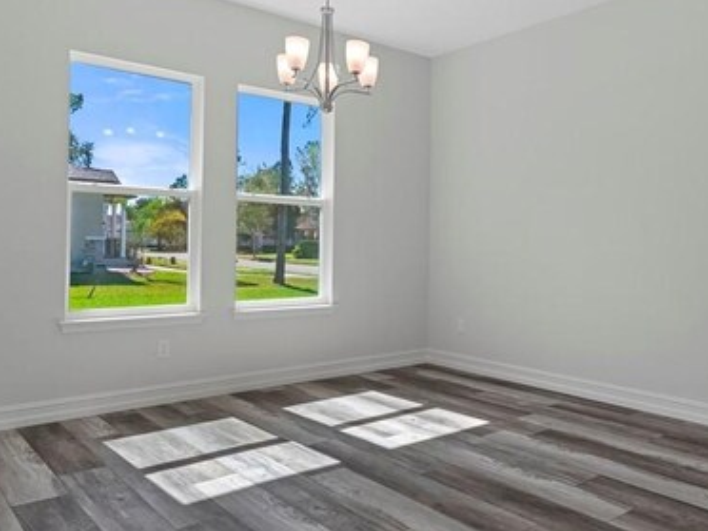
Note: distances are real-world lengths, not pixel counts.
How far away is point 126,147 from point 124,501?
249 cm

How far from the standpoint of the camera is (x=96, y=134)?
449cm

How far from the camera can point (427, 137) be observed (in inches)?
238

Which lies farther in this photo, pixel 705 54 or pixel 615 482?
pixel 705 54

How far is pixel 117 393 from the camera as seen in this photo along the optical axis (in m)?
4.51

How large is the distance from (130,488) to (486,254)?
3356mm

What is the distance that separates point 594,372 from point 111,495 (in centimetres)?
318

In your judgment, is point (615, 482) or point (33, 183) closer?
point (615, 482)

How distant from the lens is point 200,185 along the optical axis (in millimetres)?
4813

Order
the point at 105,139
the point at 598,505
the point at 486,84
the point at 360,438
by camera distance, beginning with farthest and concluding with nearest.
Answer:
the point at 486,84 > the point at 105,139 > the point at 360,438 > the point at 598,505

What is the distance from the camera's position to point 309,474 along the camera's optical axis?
3.24m

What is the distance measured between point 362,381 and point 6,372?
243 cm

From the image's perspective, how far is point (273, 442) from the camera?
3.77 m

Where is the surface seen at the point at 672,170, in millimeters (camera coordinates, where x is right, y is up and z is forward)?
(2090, 623, 4055)

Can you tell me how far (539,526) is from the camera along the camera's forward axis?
258cm

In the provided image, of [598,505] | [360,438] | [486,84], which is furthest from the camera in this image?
[486,84]

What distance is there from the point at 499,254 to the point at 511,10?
1.93m

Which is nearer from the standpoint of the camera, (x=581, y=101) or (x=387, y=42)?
(x=581, y=101)

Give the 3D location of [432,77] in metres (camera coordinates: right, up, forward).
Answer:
(0.75, 1.77, 6.04)

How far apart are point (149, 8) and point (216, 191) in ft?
4.26

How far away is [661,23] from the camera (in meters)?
4.08

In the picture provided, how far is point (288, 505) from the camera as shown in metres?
2.89

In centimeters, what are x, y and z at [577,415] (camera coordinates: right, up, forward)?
(146, -98, 416)
